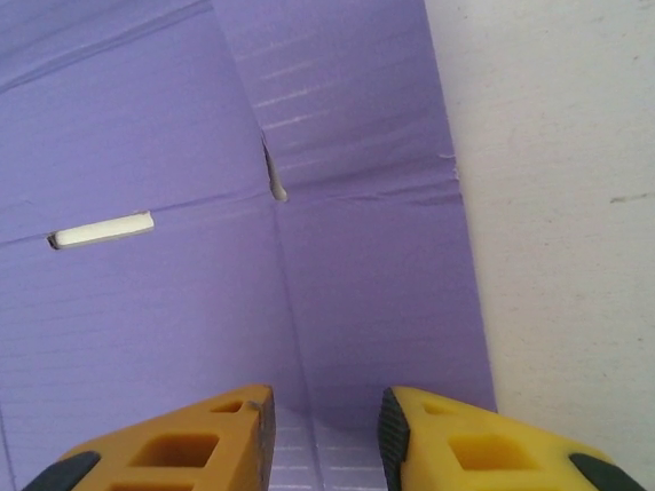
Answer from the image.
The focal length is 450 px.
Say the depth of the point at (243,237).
4.0 in
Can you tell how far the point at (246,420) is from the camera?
3.0 in
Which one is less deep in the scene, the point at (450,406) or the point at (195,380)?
the point at (450,406)
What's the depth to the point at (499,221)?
3.3 in
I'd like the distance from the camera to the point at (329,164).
3.6 in
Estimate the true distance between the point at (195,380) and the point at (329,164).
2.5 in
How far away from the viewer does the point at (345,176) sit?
3.6 in
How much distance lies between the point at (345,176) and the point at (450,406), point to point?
1.9 in
